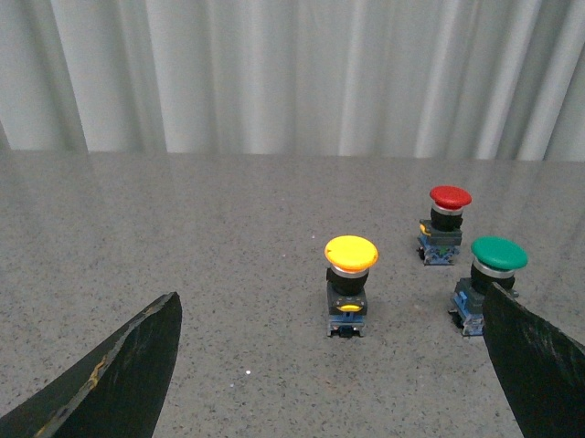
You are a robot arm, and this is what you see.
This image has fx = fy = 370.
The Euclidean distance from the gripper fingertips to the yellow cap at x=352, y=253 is 0.17 m.
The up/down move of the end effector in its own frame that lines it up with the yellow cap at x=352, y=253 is 0.08 m down.
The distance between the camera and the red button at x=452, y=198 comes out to 0.34 m.
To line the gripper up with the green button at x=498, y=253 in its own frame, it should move 0.14 m right and 0.08 m down.
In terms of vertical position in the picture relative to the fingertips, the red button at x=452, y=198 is further up.
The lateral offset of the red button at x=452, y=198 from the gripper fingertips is 0.14 m right.
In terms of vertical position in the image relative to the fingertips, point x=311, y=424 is further down.
